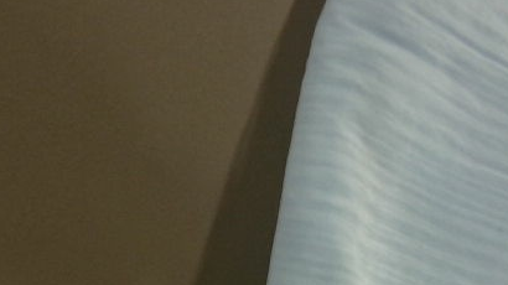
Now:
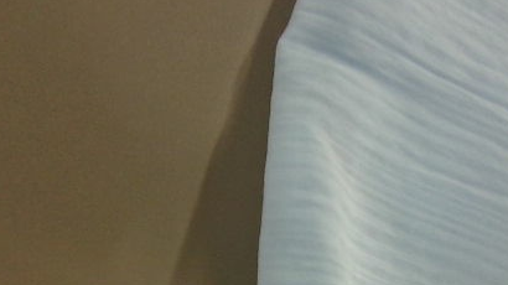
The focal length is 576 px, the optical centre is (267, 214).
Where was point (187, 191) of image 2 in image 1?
[211, 182]
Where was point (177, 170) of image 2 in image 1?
[200, 159]
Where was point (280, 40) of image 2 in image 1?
[319, 19]
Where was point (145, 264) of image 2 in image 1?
[165, 262]
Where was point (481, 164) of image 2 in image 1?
out of view
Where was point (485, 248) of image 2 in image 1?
out of view
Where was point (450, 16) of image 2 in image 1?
out of view
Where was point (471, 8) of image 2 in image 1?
out of view
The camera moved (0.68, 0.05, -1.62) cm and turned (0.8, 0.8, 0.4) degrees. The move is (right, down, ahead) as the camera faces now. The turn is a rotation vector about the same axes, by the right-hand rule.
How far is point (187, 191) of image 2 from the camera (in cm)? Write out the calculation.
In image 1: (211, 182)
Lens distortion: small
Without the rotation = (211, 182) rotated by (-0.8, -0.8, -0.4) degrees = (203, 190)
Parallax in x = 203 − 187 = 16 px
Pixels from centre = 203 − 267 = -64 px
Depth = (focal length × move right − pixels from centre × move ahead) ÷ parallax = (576 × 0.68 − (-64) × (-1.62)) ÷ 16 = (391.68 − 103.68) ÷ 16 = 288 ÷ 16 = 18.0 cm
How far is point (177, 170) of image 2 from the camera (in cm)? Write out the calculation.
In image 1: (200, 159)
Lens distortion: small
Without the rotation = (200, 159) rotated by (-0.8, -0.8, -0.4) degrees = (192, 168)
Parallax in x = 192 − 177 = 15 px
Pixels from centre = 192 − 267 = -75 px
Depth = (focal length × move right − pixels from centre × move ahead) ÷ parallax = (576 × 0.68 − (-75) × (-1.62)) ÷ 15 = (391.68 − 121.5) ÷ 15 = 270.18 ÷ 15 = 18.0 cm
